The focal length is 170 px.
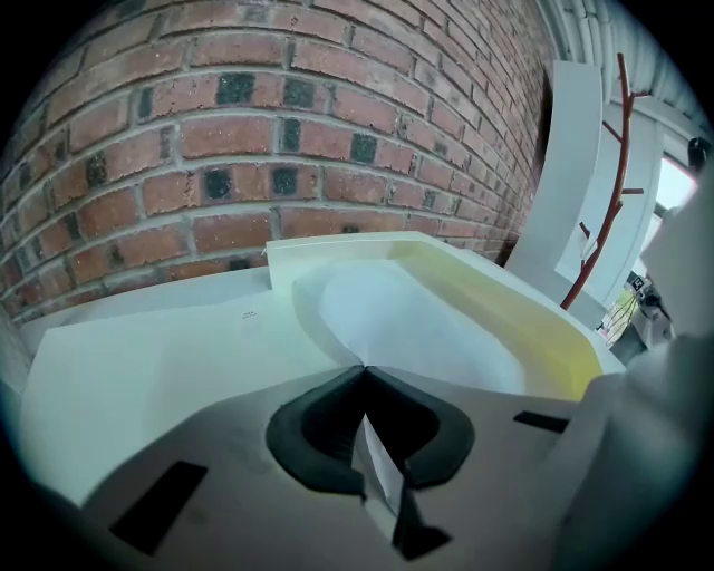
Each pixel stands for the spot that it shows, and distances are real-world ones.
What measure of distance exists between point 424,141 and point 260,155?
0.885 ft

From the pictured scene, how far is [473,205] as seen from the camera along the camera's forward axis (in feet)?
1.353

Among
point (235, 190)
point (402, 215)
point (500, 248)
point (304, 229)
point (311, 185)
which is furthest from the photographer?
point (500, 248)

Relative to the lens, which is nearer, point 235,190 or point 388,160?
point 235,190

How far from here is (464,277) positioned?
17.3 centimetres

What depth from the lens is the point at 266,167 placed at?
0.540ft

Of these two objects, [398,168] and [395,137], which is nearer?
[395,137]

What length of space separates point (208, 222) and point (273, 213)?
3.37 inches

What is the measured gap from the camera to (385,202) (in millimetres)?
275

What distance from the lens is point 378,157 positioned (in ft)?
0.734

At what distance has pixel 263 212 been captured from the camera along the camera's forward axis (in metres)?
0.193

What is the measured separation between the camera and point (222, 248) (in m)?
0.186

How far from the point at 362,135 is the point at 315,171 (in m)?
0.087

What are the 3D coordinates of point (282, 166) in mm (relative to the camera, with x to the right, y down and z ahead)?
(-94, -146, 173)

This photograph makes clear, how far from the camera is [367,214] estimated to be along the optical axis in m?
0.272

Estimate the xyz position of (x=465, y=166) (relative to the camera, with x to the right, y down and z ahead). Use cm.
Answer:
(25.6, -28.3, 31.7)

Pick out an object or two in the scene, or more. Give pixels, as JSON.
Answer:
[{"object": "paper", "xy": [413, 325]}]

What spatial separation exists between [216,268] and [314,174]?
7.32 inches
